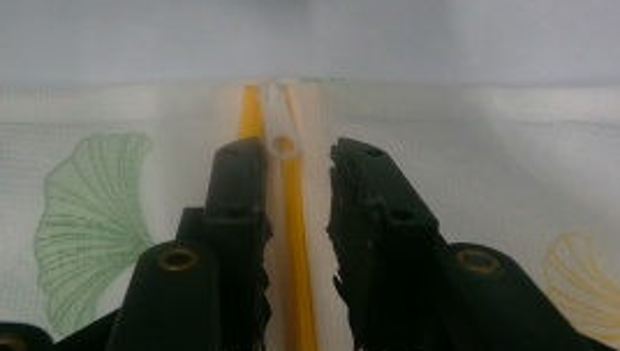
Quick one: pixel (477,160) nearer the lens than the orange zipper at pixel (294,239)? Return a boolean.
False

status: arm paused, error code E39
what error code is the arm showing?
the arm is showing error code E39.

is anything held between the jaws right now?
no, the jaws are open and don't seem to be gripping anything.

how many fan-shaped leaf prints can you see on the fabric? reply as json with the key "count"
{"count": 2}

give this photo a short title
open gripper over a zipper

